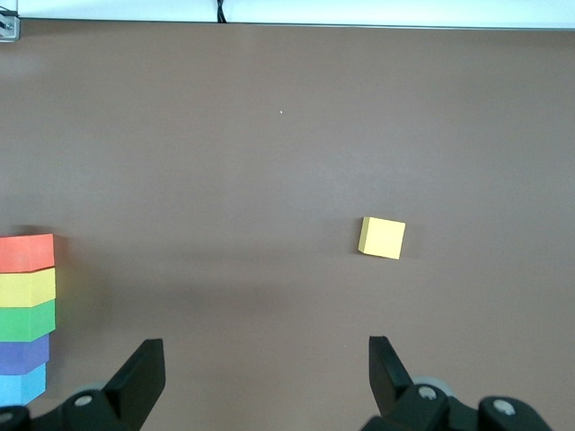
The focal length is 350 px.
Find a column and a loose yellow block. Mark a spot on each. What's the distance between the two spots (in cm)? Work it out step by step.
Column: at (27, 287), depth ≈ 60.0 cm
Loose yellow block: at (383, 237), depth ≈ 58.2 cm
Offset in the image plane ≈ 62.0 cm
Depth offset = 60.0 - 58.2 = 1.8 cm
Total distance = sqrt(offset in the image plane^2 + depth offset^2) = sqrt(62.0^2 + 1.8^2) = 62.0 cm
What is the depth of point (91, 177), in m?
0.659
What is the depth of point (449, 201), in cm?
63.4
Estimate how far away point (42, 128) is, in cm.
66.0
